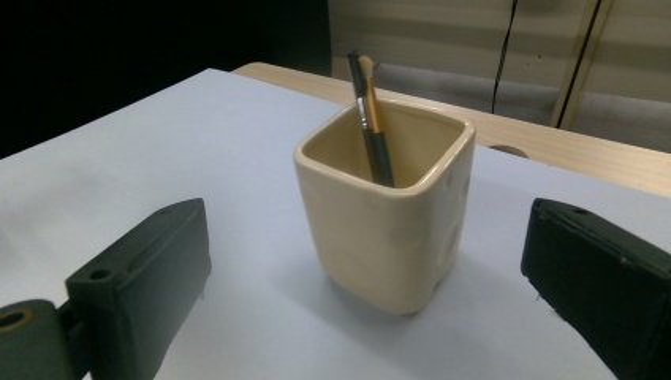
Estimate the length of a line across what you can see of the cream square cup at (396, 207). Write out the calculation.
Actual size ~ 9.8 cm
Edges: (301, 194), (462, 217)
Size in the image = sqrt((462 - 301)**2 + (217 - 194)**2) = 163 px
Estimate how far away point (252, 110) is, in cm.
49.0
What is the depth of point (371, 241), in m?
0.178
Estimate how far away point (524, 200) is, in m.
0.287
